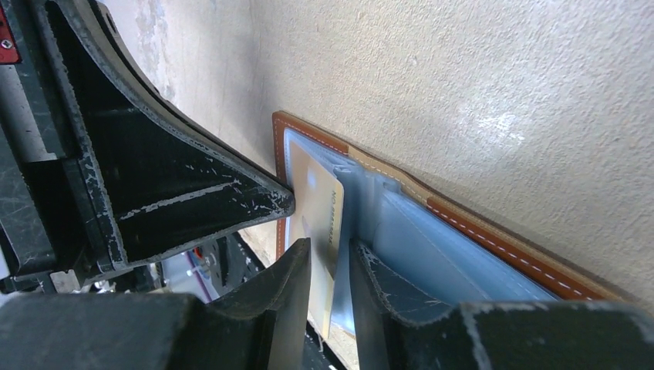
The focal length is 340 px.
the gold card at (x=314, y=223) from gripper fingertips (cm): 1.6
